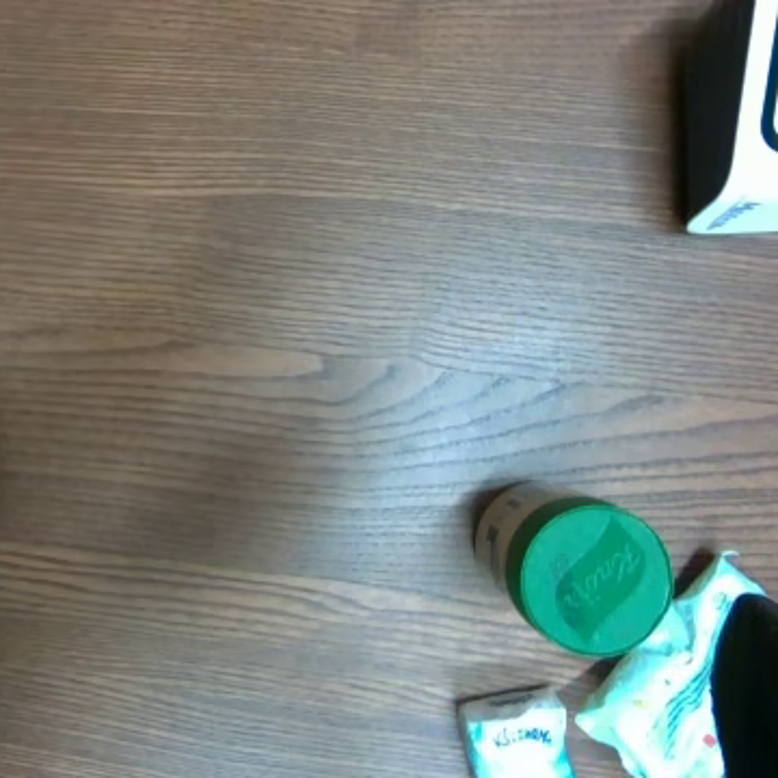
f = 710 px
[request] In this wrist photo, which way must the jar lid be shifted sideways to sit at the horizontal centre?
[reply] Left.
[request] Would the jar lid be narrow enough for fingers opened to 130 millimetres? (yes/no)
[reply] Yes.
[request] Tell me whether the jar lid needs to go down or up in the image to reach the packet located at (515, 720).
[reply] Down.
